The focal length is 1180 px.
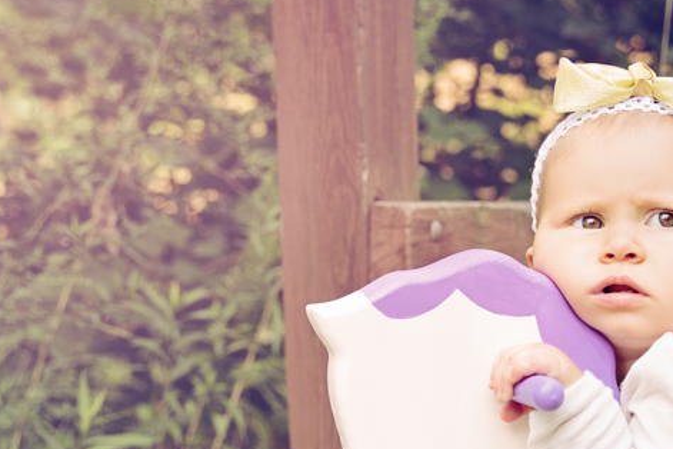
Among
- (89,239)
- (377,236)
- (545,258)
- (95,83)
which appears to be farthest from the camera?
(95,83)

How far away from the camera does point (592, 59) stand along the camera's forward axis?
8.32 feet

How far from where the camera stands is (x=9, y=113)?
2.97 metres

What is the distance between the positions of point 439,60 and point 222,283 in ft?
2.28

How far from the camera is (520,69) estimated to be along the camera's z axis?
251cm

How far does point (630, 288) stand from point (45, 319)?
1316 millimetres

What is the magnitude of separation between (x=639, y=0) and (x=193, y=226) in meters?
1.12

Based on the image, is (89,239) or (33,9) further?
(33,9)

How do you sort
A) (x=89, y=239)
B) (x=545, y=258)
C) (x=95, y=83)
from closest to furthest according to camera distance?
(x=545, y=258)
(x=89, y=239)
(x=95, y=83)

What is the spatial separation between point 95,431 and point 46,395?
23cm

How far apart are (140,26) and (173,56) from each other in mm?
219

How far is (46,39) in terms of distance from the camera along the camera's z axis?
262cm

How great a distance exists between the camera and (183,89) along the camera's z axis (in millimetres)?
2292

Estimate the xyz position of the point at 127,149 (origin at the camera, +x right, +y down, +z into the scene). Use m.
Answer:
(-0.37, -0.13, 2.16)

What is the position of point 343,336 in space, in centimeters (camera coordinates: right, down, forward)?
(1, 9, 99)

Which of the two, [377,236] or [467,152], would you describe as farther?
[467,152]

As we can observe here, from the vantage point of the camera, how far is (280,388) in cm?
209

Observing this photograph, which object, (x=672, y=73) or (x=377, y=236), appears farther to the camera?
(x=672, y=73)

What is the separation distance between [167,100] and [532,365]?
1.44m

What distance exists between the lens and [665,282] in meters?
1.09

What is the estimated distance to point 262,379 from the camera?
2.02 metres

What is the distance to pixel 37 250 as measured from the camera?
2.18 meters

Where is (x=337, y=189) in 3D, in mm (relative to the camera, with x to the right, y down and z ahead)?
(3, -43, 1496)
